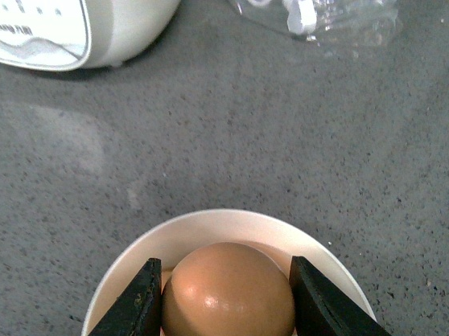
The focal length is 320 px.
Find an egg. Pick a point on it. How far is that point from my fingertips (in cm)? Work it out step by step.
Where the fingertips would meet: at (217, 268), depth ≈ 10.0 cm
Egg: at (228, 319), depth ≈ 8.3 cm
Ahead = object depth - fingertip depth = 8.3 - 10.0 = -1.7 cm
Right of the fingertips ≈ 0.1 cm
Down from the fingertips ≈ 0.9 cm
Distance = sqrt(ahead^2 + right^2 + down^2) = sqrt((-1.7)^2 + 0.1^2 + 0.9^2) = 1.9 cm
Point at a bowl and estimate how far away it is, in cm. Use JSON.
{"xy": [169, 241], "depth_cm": 15.3}
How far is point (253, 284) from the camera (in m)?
0.087
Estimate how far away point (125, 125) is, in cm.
26.8
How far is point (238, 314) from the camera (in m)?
0.083
